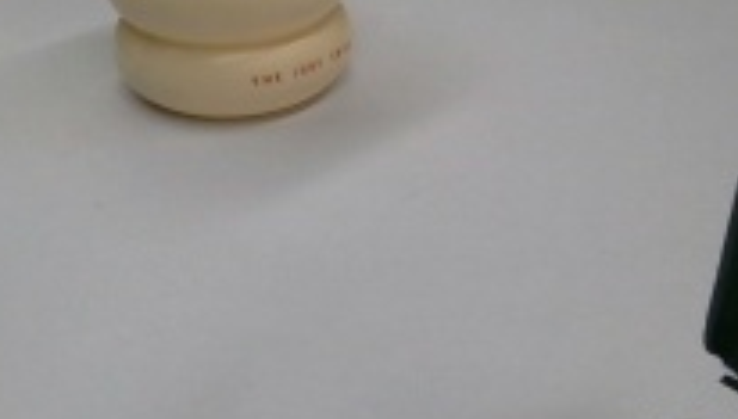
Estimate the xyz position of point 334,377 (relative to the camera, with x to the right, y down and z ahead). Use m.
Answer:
(-0.010, 0.045, 0.208)

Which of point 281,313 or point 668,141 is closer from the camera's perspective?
point 281,313

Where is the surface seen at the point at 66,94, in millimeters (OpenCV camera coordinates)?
(-131, -49, 322)

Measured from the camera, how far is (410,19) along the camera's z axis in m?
0.39

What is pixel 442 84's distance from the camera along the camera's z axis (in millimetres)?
340

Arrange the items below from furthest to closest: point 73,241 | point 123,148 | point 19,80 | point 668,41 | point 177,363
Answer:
point 668,41 → point 19,80 → point 123,148 → point 73,241 → point 177,363

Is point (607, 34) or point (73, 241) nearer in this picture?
point (73, 241)

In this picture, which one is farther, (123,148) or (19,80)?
(19,80)

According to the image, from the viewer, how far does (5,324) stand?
0.705ft

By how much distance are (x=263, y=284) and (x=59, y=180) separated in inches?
3.72

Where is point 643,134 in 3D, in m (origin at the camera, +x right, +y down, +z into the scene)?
(0.104, -0.029, 0.314)

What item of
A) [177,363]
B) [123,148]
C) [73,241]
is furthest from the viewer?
[123,148]

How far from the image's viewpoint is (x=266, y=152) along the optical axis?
0.959ft

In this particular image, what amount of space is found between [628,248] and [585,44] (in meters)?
0.15

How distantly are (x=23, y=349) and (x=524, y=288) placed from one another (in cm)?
14.7

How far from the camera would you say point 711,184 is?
0.944ft

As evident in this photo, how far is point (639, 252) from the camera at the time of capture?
10.08 inches

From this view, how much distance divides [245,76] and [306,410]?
14.2cm

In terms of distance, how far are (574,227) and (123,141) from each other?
16.8 cm

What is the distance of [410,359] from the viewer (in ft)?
0.70

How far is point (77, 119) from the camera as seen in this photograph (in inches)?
12.06

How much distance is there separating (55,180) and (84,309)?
0.07 metres

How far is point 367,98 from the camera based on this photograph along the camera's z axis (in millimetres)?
329
